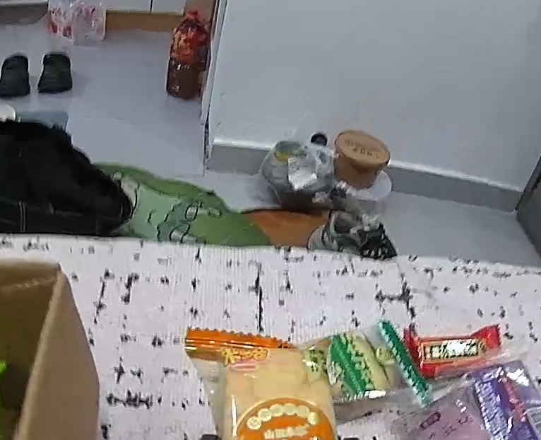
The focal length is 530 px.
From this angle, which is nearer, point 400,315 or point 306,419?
point 306,419

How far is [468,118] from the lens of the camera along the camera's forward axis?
1.348 metres

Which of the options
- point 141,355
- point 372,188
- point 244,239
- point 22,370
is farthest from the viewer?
point 372,188

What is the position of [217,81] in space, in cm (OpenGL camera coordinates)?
(-13.2, 35.3, -129.8)

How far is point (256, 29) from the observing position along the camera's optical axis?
48.05 inches

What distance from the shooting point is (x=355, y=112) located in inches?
52.78

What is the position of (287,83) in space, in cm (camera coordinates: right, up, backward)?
(4.2, 34.7, -129.7)

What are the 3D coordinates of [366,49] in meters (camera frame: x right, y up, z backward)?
(0.232, 0.429, -1.244)

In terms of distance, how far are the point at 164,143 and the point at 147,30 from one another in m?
1.059

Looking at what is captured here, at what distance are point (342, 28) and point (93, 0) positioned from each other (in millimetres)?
1333

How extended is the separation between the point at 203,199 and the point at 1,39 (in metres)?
1.544

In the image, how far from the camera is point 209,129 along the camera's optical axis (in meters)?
1.413

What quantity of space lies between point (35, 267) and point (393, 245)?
1.124 meters

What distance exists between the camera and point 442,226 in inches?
53.40

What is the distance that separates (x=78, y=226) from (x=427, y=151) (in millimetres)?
941

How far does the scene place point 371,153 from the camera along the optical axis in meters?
1.232

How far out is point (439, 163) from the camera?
1430mm

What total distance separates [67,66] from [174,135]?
527 mm

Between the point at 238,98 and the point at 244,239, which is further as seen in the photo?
the point at 238,98

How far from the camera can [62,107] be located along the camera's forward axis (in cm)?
154.5

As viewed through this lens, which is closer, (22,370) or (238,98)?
(22,370)

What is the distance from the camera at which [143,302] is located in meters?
0.312

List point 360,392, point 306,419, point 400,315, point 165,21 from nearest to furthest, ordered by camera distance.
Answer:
1. point 306,419
2. point 360,392
3. point 400,315
4. point 165,21
